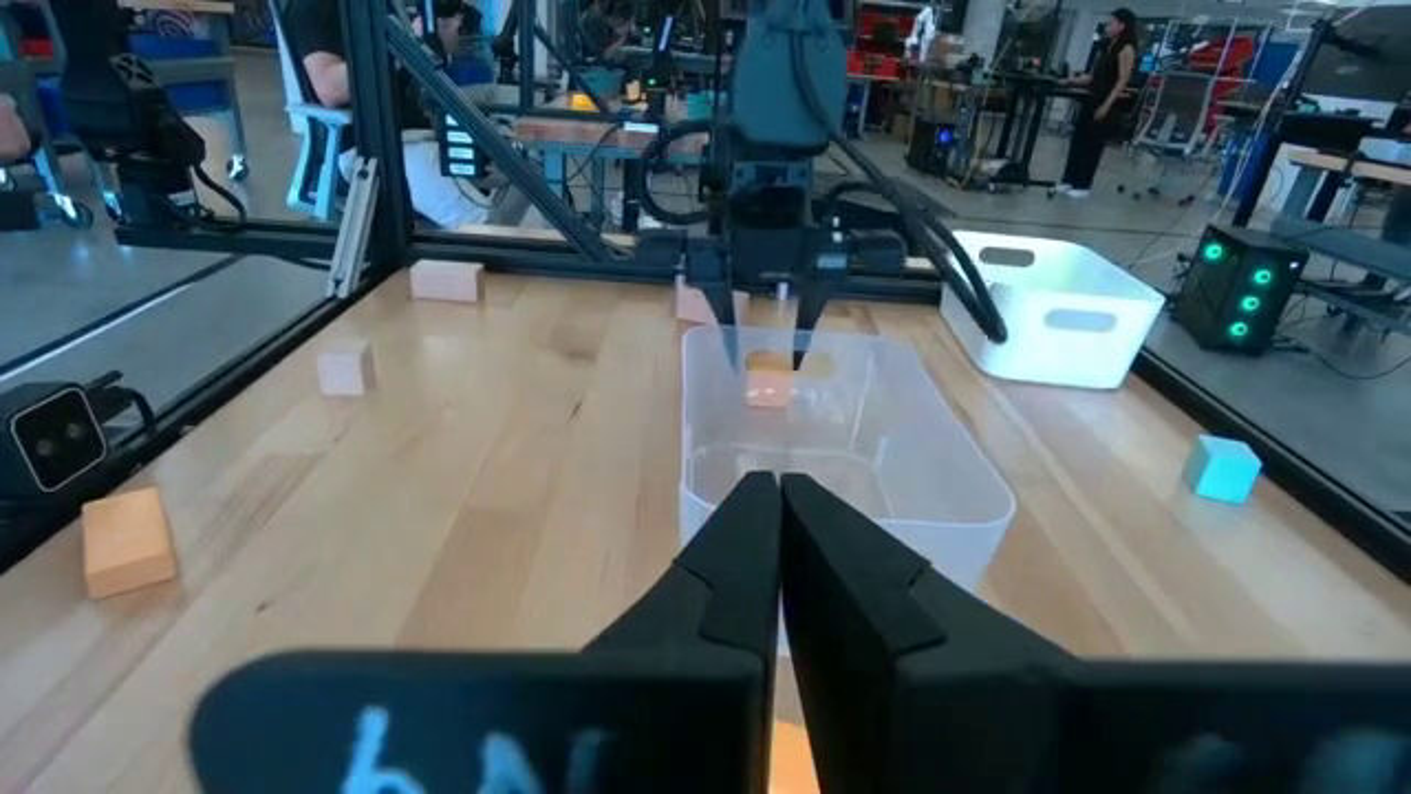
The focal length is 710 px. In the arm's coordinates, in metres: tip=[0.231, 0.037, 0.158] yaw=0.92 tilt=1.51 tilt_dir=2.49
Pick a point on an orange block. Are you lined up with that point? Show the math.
Orange block: pixel (128, 554)
Spot straight below the gripper: below the picture
Gap right in the picture: about -0.260 m
Gap up in the picture: about 0.165 m
Picture right, in the arm's axes = (cos(yaw), sin(yaw)) = (cos(0.92), sin(0.92)) = (0.606, 0.796)
Picture up, in the arm's axes = (-sin(yaw), cos(yaw)) = (-0.796, 0.606)
Move = gap right * picture right + gap up * picture up = -0.260 * (0.606, 0.796) + 0.165 * (-0.796, 0.606) = (-0.289, -0.107) m
New position = tip + move = (0.231, 0.037) + (-0.289, -0.107) = (-0.058, -0.070) m
Distance to move = sqrt((-0.289)^2 + (-0.107)^2) = 0.308 m
Lined up (within 0.02 m)? 0.308 >= 0.02, so no
